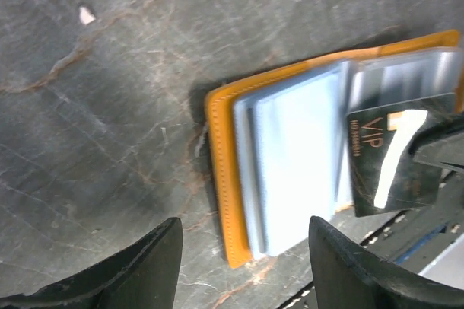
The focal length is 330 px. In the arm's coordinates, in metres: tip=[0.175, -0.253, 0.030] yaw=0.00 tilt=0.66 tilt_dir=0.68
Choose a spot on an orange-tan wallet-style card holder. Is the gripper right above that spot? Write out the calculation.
Orange-tan wallet-style card holder: pixel (220, 99)
Spot straight below the gripper: (226, 207)
Error right in the image ~ -0.002 m
Error up in the image ~ 0.054 m
Image right, in the arm's axes = (cos(yaw), sin(yaw)) = (cos(0.00), sin(0.00)) = (1.000, 0.000)
Image up, in the arm's axes = (-sin(yaw), cos(yaw)) = (0.000, 1.000)
Move = error right * image right + error up * image up = -0.002 * (1.000, 0.000) + 0.054 * (0.000, 1.000) = (-0.002, 0.054) m
Goal = tip + move = (0.175, -0.253) + (-0.002, 0.054) = (0.173, -0.199) m
Length of the move = sqrt((-0.002)**2 + 0.054**2) = 0.054 m
Lined up (within 0.02 m)? 0.054 >= 0.02, so no
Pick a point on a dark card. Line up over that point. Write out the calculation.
Dark card: pixel (394, 183)
Spot straight below the gripper: (226, 207)
Error right in the image ~ 0.102 m
Error up in the image ~ -0.006 m (measured in the arm's xy plane; from this camera angle, the point appears above the landing spot)
Image right, in the arm's axes = (cos(yaw), sin(yaw)) = (cos(0.00), sin(0.00)) = (1.000, 0.000)
Image up, in the arm's axes = (-sin(yaw), cos(yaw)) = (0.000, 1.000)
Move = error right * image right + error up * image up = 0.102 * (1.000, 0.000) + (-0.006) * (0.000, 1.000) = (0.102, -0.006) m
Goal = tip + move = (0.175, -0.253) + (0.102, -0.006) = (0.277, -0.259) m
Length of the move = sqrt(0.102**2 + (-0.006)**2) = 0.102 m
Lined up before moving (within 0.02 m)? 0.102 >= 0.02, so no
